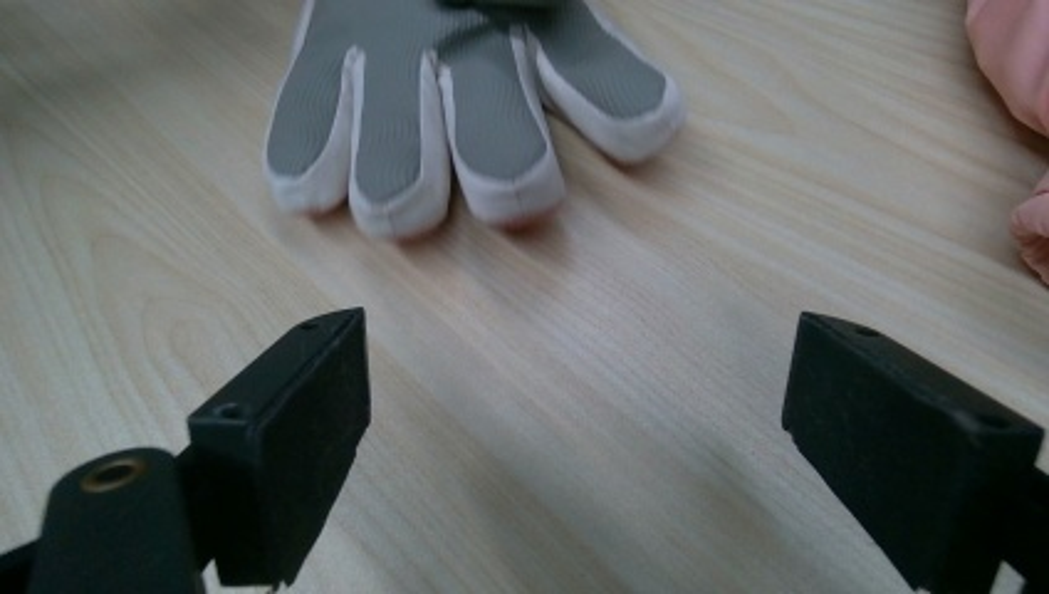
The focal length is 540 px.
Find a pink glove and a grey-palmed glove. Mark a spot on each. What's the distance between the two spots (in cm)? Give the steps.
Pink glove: pixel (1010, 53), depth ≈ 14.8 cm
Grey-palmed glove: pixel (421, 77), depth ≈ 15.8 cm
Offset across the image ≈ 16.4 cm
Depth offset = 15.8 - 14.8 = 1.0 cm
Straight-line distance = √(offset across the image² + depth offset²) = √(16.4² + 1.0²) = 16.4 cm
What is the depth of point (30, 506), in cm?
12.9
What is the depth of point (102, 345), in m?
0.152
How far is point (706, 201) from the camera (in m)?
0.155
